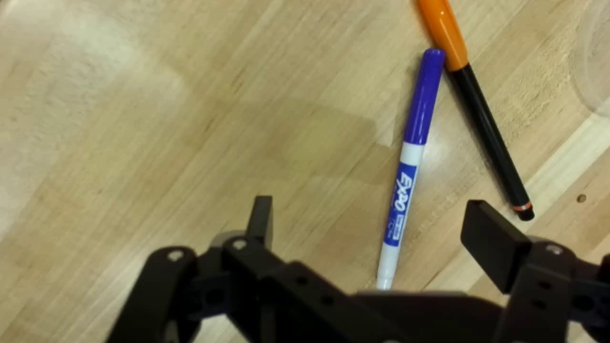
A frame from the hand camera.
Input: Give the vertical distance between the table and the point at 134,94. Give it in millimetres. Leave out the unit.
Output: 0
